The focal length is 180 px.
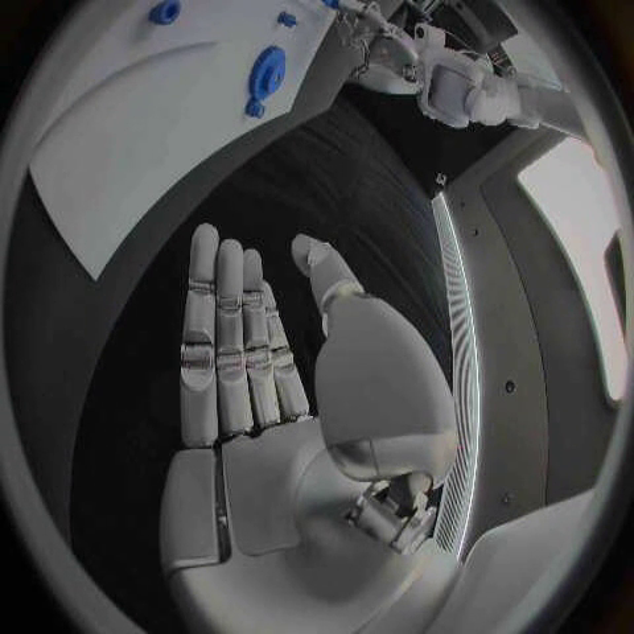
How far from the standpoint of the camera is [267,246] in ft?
2.11

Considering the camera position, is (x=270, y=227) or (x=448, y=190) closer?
(x=270, y=227)

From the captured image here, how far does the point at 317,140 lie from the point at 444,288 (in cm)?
157.0

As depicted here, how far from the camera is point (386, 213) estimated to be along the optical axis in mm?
1212

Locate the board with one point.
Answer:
(131, 147)

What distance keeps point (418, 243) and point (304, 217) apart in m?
1.17

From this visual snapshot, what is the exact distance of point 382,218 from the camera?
3.787 feet

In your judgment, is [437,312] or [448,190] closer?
[437,312]

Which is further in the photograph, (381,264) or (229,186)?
(381,264)

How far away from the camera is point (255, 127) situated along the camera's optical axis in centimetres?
21.1

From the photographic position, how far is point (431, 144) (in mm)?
1814

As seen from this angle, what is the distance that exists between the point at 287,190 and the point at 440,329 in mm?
1332

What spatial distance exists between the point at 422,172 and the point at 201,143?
3.27 m

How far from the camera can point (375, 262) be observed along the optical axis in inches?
37.44

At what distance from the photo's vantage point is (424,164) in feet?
6.82

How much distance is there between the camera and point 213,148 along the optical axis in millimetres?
159

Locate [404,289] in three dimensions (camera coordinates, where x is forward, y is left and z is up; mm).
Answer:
(1033, -589, 133)

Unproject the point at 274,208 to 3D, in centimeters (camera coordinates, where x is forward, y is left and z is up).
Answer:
(70.9, 16.5, 37.7)
